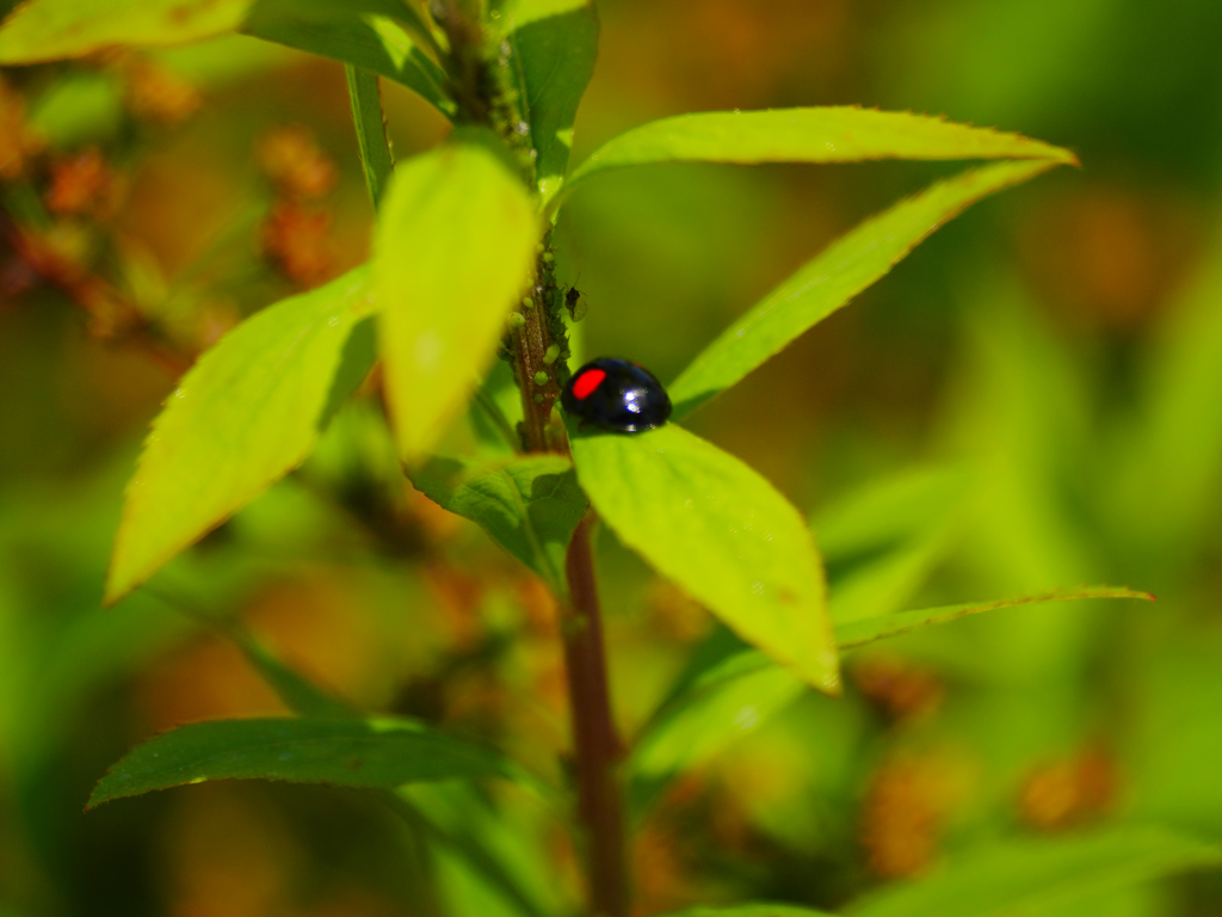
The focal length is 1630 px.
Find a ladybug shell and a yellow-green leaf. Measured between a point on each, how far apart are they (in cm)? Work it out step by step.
Ladybug shell: at (616, 397), depth ≈ 8.0 cm
Yellow-green leaf: at (808, 139), depth ≈ 7.2 cm
Offset in the image plane ≈ 1.4 cm
Depth offset = 8.0 − 7.2 = 0.8 cm
Distance = √(offset in the image plane² + depth offset²) = √(1.4² + 0.8²) = 1.6 cm
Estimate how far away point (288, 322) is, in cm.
7.6
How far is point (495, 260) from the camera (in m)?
0.064
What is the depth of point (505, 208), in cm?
6.6
